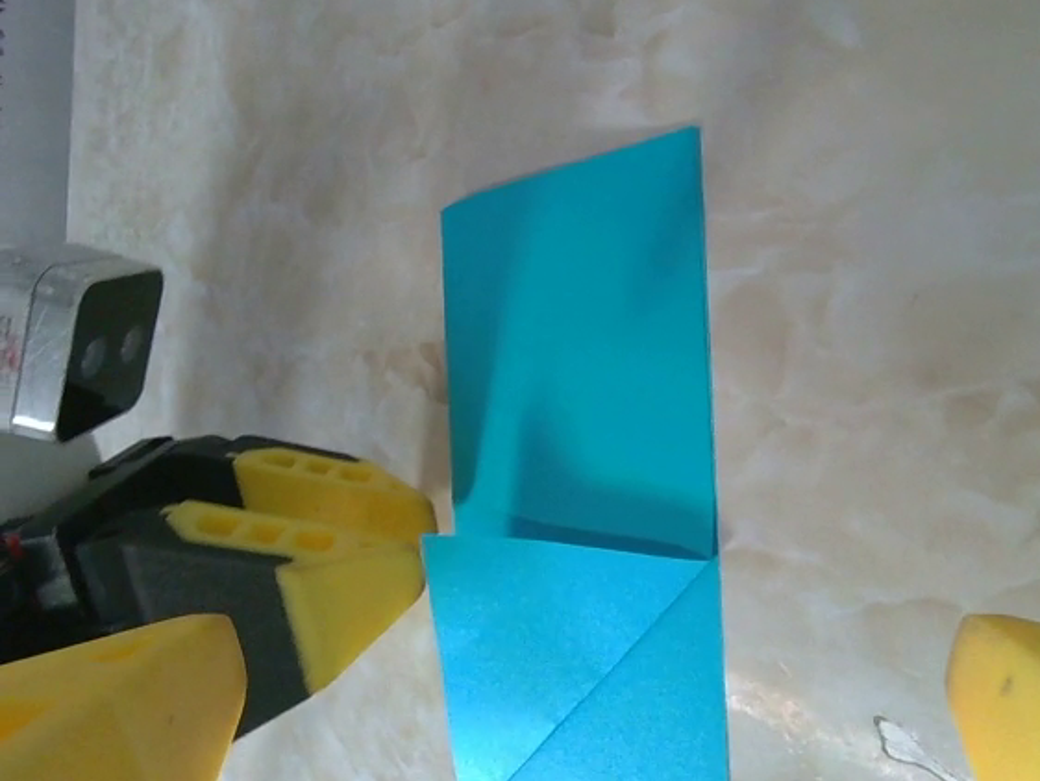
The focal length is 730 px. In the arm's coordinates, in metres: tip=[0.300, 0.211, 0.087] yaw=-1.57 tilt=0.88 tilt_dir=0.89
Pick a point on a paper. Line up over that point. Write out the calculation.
Paper: at (574, 352)
Where the gripper would land: (850, 564)
Error right in the image ≈ -0.077 m
Error up in the image ≈ 0.048 m
Image right, in the arm's axes = (cos(yaw), sin(yaw)) = (cos(-1.57), sin(-1.57)) = (0.001, -1.000)
Image up, in the arm's axes = (-sin(yaw), cos(yaw)) = (1.000, 0.001)
Move = error right × image right + error up × image up = -0.077 × (0.001, -1.000) + 0.048 × (1.000, 0.001) = (0.048, 0.077) m
New position = tip + move = (0.300, 0.211) + (0.048, 0.077) = (0.348, 0.288) m
Length of the move = √(0.048² + 0.077²) = 0.091 m
Already lined up (within 0.02 m)? 0.091 ≥ 0.02, so no
